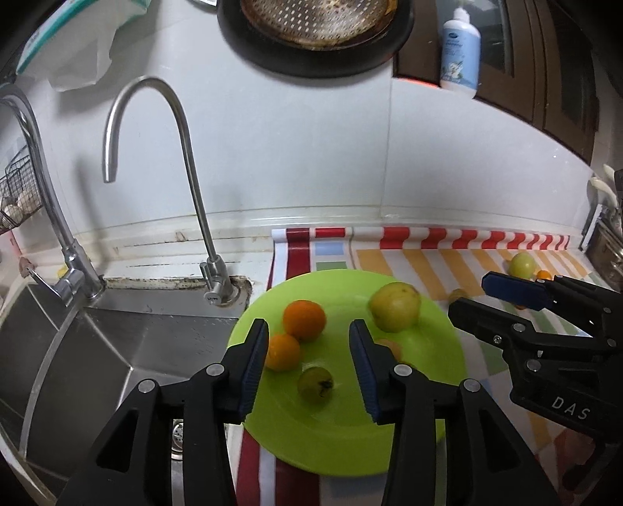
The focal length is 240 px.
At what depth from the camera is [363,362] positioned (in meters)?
0.088

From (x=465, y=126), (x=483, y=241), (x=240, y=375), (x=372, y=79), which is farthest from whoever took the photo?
(x=483, y=241)

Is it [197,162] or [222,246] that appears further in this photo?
[222,246]

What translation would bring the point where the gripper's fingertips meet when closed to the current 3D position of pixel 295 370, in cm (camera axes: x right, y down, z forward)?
(-1.1, 5.7, 6.4)

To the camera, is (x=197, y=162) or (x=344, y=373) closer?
(x=344, y=373)

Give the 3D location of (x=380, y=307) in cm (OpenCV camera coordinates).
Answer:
(6.5, 3.9, 20.9)

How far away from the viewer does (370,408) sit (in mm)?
72

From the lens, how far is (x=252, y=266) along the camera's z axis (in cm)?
32.7

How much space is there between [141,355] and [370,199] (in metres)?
0.369

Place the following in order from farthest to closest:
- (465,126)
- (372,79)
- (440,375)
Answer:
(465,126) > (372,79) > (440,375)

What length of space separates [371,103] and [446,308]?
10.53 inches

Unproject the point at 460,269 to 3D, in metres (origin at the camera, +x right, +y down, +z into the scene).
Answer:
(0.227, 0.007, 0.308)

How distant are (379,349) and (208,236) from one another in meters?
0.216

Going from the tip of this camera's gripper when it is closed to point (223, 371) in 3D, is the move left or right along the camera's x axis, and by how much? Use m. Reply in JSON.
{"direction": "left", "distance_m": 0.030}

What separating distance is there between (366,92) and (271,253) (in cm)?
25.6

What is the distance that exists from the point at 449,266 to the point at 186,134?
1.214ft

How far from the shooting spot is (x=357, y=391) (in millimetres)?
179

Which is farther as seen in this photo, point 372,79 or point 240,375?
point 372,79

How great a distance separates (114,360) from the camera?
0.214 metres

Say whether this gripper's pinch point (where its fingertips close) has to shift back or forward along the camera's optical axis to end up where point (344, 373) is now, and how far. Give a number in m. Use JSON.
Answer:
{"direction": "forward", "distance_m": 0.063}

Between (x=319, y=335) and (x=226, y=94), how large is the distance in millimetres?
295

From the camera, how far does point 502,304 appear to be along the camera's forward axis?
0.811 feet

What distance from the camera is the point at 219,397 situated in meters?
0.069

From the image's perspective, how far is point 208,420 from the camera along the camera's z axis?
0.053 meters

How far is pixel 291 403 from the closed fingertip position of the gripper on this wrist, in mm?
86

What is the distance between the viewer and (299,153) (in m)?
0.281

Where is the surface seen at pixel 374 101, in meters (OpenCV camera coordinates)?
(0.080, -0.201, 0.237)
